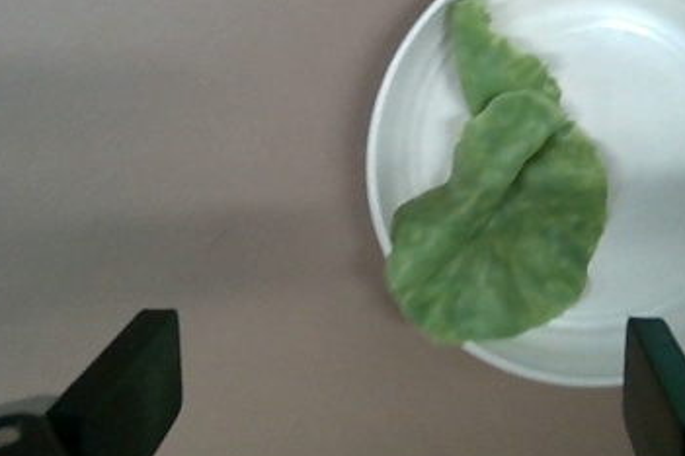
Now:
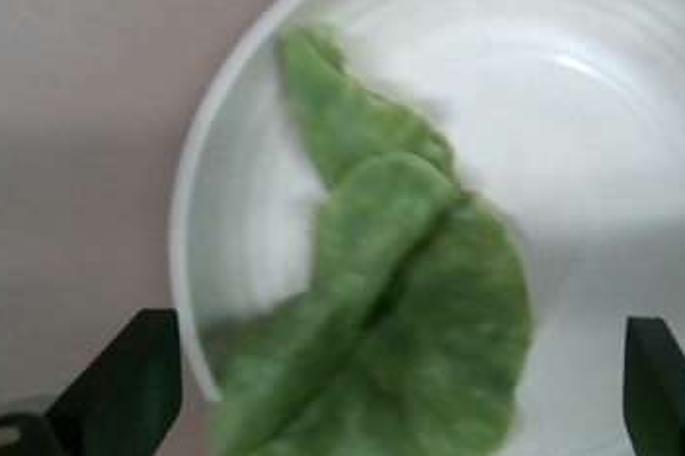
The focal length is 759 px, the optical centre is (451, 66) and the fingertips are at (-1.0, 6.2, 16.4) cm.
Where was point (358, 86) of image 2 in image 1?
[502, 41]
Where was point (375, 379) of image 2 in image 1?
[495, 247]
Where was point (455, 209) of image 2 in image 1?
[560, 132]
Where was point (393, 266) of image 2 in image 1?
[519, 168]
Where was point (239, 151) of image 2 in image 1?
[411, 82]
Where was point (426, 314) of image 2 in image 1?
[533, 205]
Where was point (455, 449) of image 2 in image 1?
[545, 300]
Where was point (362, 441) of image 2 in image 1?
[485, 288]
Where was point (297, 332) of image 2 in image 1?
[456, 208]
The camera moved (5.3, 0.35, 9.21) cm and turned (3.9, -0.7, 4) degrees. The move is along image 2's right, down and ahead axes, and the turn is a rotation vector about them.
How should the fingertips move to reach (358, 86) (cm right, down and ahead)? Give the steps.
In image 1: (502, 41)
Lens distortion: small
Corrected for the turn = (502, 41) rotated by (-3.9, 0.7, -4) degrees = (511, 89)
Parallax in x = 511 - 358 = 153 px
Pixels from centre = 511 - 451 = 60 px
Depth = (focal length * move right - pixels from centre * move ahead) / parallax = (759 * 5.3 - 60 * 9.21) / 153 = (4022.7 - 552.6) / 153 = 3470.1 / 153 = 22.7 cm
Right of the camera = (x - centre x) * depth / focal length = (358 - 451) * 22.7 / 759 = -2.8 cm
Down from the camera = (y - centre y) * depth / focal length = (86 - 66) * 22.7 / 759 = 0.6 cm
From the fingertips = (right, down, depth) - fingertips = (-2.8, 0.6, 22.7) - (-1.0, 6.2, 16.4) = (-1.8, -5.6, 6.3) cm
Between the fingers? no
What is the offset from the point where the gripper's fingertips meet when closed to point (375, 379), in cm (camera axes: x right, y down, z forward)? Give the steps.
In image 1: (495, 247)
Lens distortion: small
Corrected for the turn = (495, 247) rotated by (-3.9, 0.7, -4) degrees = (520, 299)
Parallax in x = 520 - 375 = 145 px
Pixels from centre = 520 - 451 = 69 px
Depth = (focal length * move right - pixels from centre * move ahead) / parallax = (759 * 5.3 - 69 * 9.21) / 145 = (4022.7 - 635.49) / 145 = 3387.21 / 145 = 23.4 cm
Right of the camera = (x - centre x) * depth / focal length = (375 - 451) * 23.4 / 759 = -2.3 cm
Down from the camera = (y - centre y) * depth / focal length = (379 - 66) * 23.4 / 759 = 9.6 cm
From the fingertips = (right, down, depth) - fingertips = (-2.3, 9.6, 23.4) - (-1.0, 6.2, 16.4) = (-1.3, 3.4, 7.0) cm
Between the fingers? no
